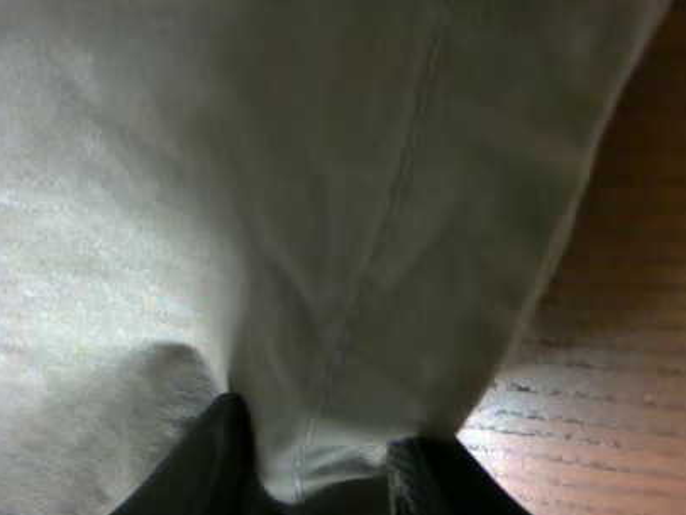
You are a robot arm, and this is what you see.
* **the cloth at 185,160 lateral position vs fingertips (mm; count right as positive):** -20
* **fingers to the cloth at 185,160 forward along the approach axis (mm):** 13
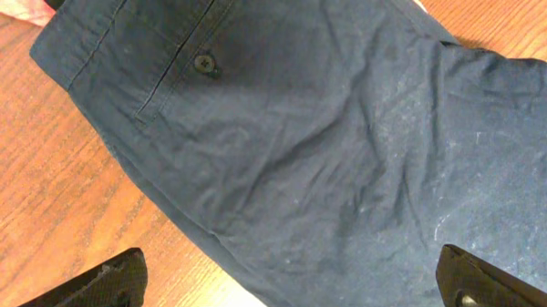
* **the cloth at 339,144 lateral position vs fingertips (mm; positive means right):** 41
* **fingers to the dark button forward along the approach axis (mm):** 174
